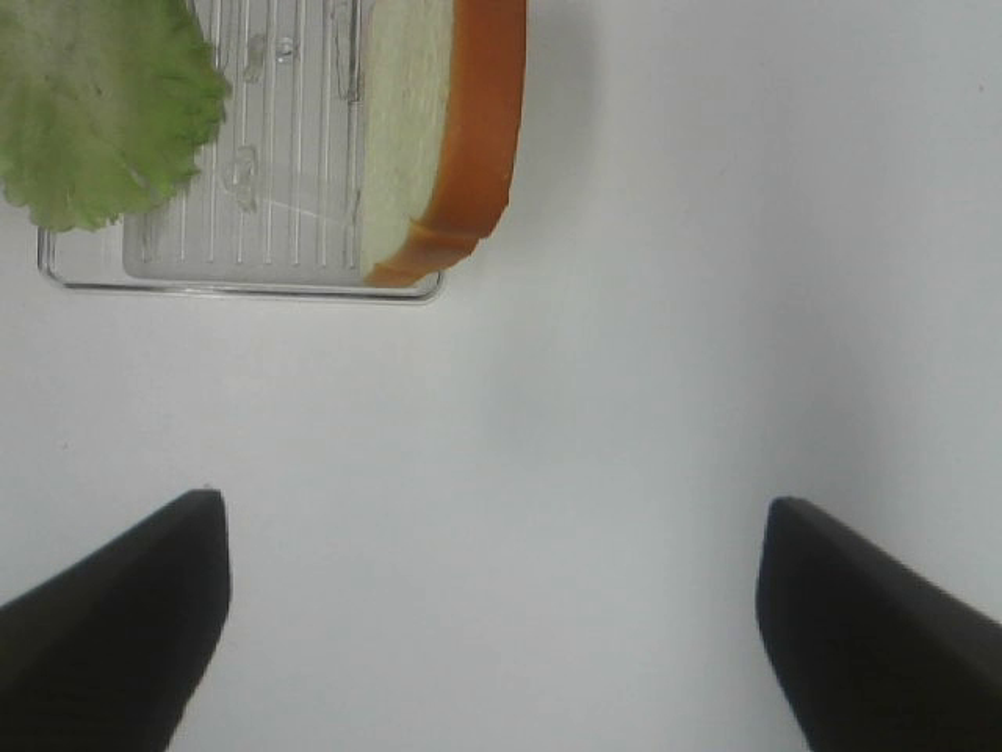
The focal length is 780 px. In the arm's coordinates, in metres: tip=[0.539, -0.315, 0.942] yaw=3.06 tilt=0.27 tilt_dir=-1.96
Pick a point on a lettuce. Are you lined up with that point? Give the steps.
Lettuce: pixel (113, 90)
Where the gripper would land: (448, 373)
Offset right in the image ≈ -0.119 m
Offset up in the image ≈ 0.105 m
Image right, in the arm's axes = (cos(yaw), sin(yaw)) = (cos(3.06), sin(3.06)) = (-0.997, 0.082)
Image up, in the arm's axes = (-sin(yaw), cos(yaw)) = (-0.082, -0.997)
Move = offset right · image right + offset up · image up = -0.119 · (-0.997, 0.082) + 0.105 · (-0.082, -0.997) = (0.110, -0.114) m
New position = tip + move = (0.539, -0.315) + (0.110, -0.114) = (0.649, -0.429) m
Length of the move = √(0.110² + (-0.114)²) = 0.158 m
Lined up (within 0.02 m)? 0.158 ≥ 0.02, so no
